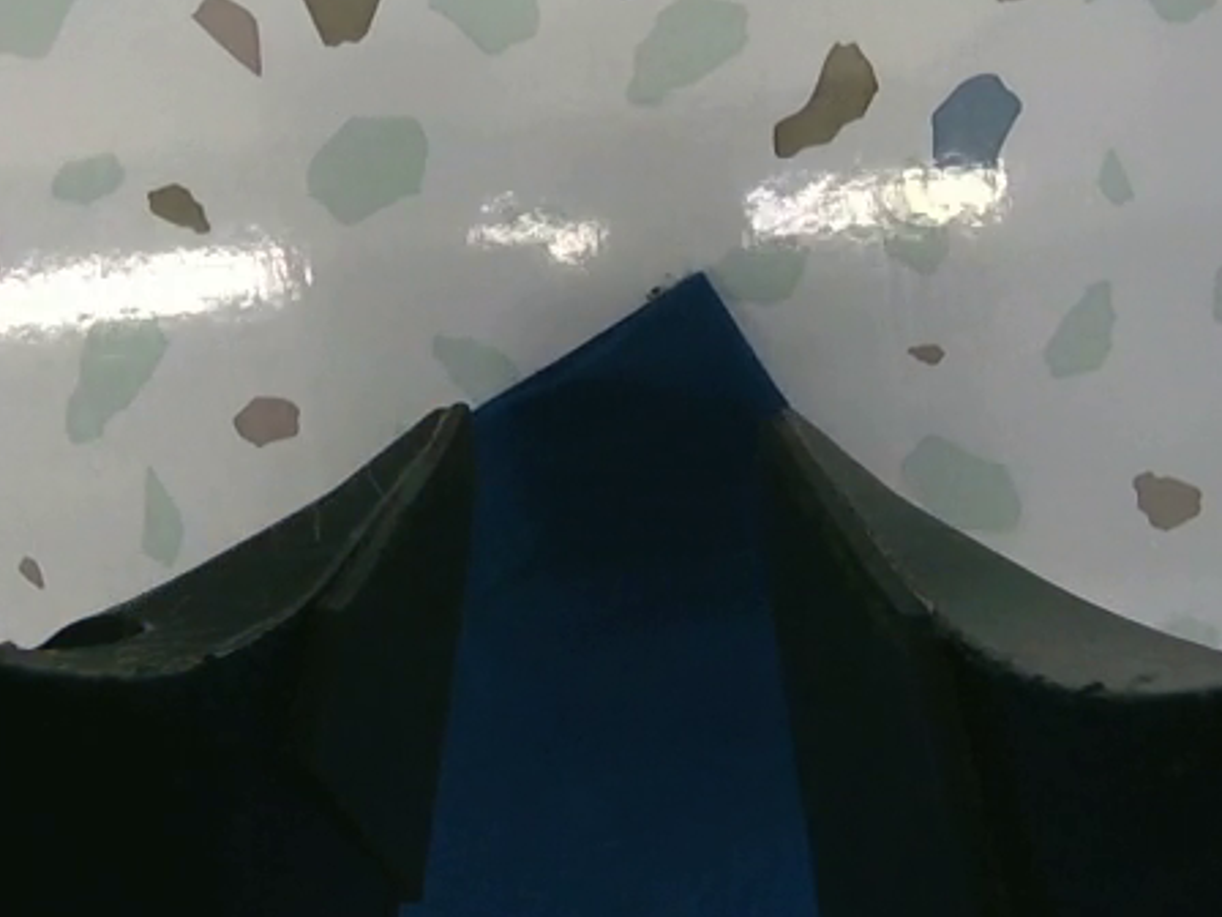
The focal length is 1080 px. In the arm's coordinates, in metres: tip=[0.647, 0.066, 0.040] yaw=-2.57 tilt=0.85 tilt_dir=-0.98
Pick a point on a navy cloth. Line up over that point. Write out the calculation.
Navy cloth: pixel (620, 801)
Where the gripper would land: (615, 420)
Error right in the image ≈ 0.001 m
Error up in the image ≈ -0.061 m
Image right, in the arm's axes = (cos(yaw), sin(yaw)) = (cos(-2.57), sin(-2.57)) = (-0.841, -0.541)
Image up, in the arm's axes = (-sin(yaw), cos(yaw)) = (0.541, -0.841)
Move = error right × image right + error up × image up = 0.001 × (-0.841, -0.541) + (-0.061) × (0.541, -0.841) = (-0.034, 0.051) m
Target = tip + move = (0.647, 0.066) + (-0.034, 0.051) = (0.613, 0.117) m
Distance to move = √((-0.034)² + 0.051²) = 0.061 m
Already lined up (within 0.02 m)? 0.061 ≥ 0.02, so no
